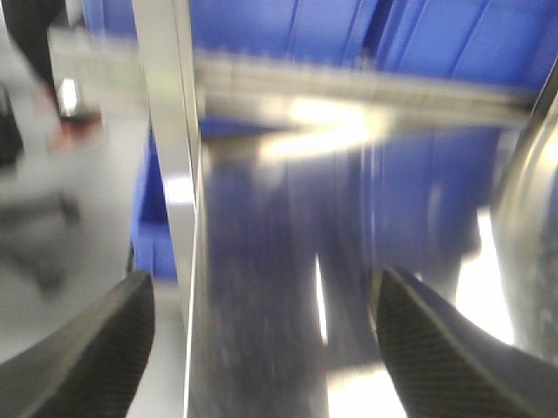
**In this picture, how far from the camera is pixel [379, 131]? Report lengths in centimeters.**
Roughly 65.5 cm

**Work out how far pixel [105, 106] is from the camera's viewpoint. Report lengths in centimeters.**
Roughly 62.3 cm

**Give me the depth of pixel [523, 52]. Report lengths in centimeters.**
Roughly 71.9 cm

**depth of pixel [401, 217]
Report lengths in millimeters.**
Roughly 499 mm

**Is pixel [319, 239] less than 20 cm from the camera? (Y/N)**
N

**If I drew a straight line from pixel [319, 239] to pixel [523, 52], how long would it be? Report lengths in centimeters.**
Roughly 53.1 cm

